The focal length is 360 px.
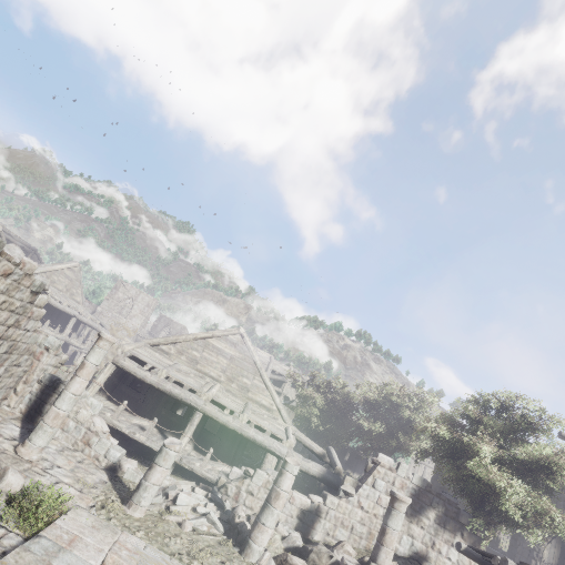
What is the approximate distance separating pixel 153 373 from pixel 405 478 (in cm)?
1098

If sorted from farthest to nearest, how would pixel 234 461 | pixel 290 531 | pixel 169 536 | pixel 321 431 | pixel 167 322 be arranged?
pixel 167 322
pixel 321 431
pixel 234 461
pixel 290 531
pixel 169 536

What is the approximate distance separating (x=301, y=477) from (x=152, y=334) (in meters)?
53.4

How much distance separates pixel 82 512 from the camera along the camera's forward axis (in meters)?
7.62

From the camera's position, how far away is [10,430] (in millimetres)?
10389

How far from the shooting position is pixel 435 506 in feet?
43.8

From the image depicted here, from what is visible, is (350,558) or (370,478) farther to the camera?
(370,478)

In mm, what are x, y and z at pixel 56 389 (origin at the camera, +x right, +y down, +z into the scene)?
(-8367, 3968, 12325)

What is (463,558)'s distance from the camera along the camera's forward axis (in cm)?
1300

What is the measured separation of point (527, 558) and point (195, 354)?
20.4 meters

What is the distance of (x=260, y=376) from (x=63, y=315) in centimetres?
2344

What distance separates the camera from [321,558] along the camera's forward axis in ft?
32.3

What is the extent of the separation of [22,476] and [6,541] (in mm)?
2253

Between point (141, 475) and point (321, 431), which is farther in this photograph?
point (321, 431)

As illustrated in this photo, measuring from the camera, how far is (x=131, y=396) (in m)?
16.8

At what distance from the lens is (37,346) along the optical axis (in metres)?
12.3

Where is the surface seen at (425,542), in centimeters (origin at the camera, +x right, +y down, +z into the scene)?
(507, 939, 1297)

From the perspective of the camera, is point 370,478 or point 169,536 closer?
point 169,536

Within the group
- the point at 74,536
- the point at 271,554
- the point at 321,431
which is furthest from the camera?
the point at 321,431

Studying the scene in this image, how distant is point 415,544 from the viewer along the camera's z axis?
12879 millimetres

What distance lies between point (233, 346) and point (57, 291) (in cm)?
2024

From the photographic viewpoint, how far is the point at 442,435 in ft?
51.3

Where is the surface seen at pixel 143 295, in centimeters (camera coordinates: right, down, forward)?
(-1909, 201, 4697)
